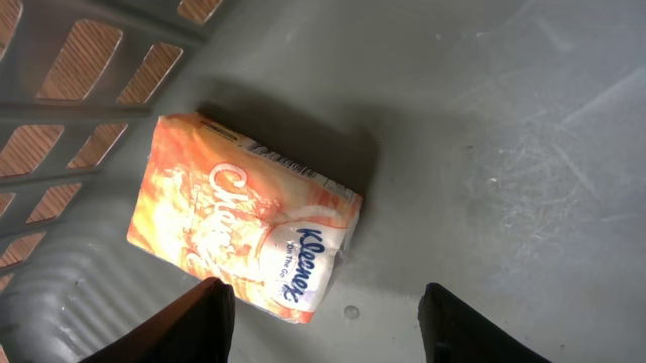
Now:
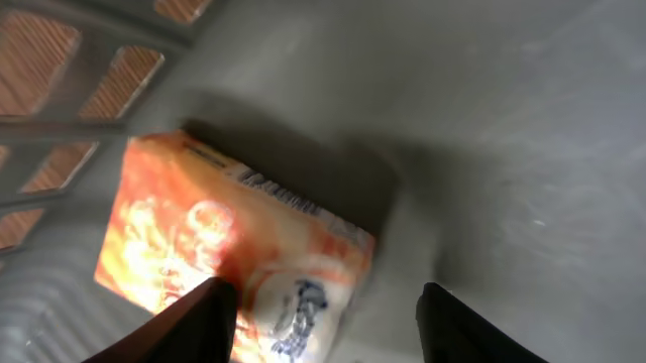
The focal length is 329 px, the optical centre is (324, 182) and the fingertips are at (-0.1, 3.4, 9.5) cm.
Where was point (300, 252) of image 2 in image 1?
[301, 204]
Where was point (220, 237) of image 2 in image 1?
[235, 195]
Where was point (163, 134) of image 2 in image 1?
[184, 114]
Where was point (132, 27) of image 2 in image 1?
[161, 28]
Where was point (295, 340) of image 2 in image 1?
[298, 281]
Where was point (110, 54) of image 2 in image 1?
[146, 50]
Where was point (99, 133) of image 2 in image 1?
[129, 117]
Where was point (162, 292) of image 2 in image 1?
[183, 248]
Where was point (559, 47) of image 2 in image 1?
[506, 35]
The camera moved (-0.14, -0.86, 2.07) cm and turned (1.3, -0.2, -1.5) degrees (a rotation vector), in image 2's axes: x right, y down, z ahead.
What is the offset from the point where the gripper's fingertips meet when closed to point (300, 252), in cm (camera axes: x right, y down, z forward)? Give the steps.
Same point in image 1: (301, 204)
Lens distortion: small
Corrected for the turn = (301, 204) rotated by (-1.3, 0.2, 1.5) degrees = (301, 211)
Disparity in y = 211 − 252 = -41 px
Pixels from centre = 211 − 182 = 29 px
Depth = (focal length × move down − pixels from centre × move ahead) ÷ disparity = (329 × (-0.86) − 29 × 2.07) ÷ (-41) = (-282.94 − 60.03) ÷ (-41) = -342.97 ÷ (-41) = 8.4 cm
Right of the camera = (x − centre x) × depth ÷ focal length = (300 − 324) × 8.4 ÷ 329 = -0.6 cm
Down from the camera = (y − centre y) × depth ÷ focal length = (252 − 182) × 8.4 ÷ 329 = 1.8 cm
Offset = (right, down, depth) − fingertips = (-0.6, 1.8, 8.4) − (-0.1, 3.4, 9.5) = (-0.5, -1.6, -1.1) cm
Between the fingers? no
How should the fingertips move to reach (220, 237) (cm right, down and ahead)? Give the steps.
Same point in image 1: (235, 195)
Lens distortion: small
Corrected for the turn = (235, 195) rotated by (-1.3, 0.2, 1.5) degrees = (236, 200)
Disparity in y = 200 − 237 = -37 px
Pixels from centre = 200 − 182 = 18 px
Depth = (focal length × move down − pixels from centre × move ahead) ÷ disparity = (329 × (-0.86) − 18 × 2.07) ÷ (-37) = (-282.94 − 37.26) ÷ (-37) = -320.2 ÷ (-37) = 8.7 cm
Right of the camera = (x − centre x) × depth ÷ focal length = (220 − 324) × 8.7 ÷ 329 = -2.8 cm
Down from the camera = (y − centre y) × depth ÷ focal length = (237 − 182) × 8.7 ÷ 329 = 1.5 cm
Offset = (right, down, depth) − fingertips = (-2.8, 1.5, 8.7) − (-0.1, 3.4, 9.5) = (-2.7, -1.9, -0.8) cm
Between the fingers? no
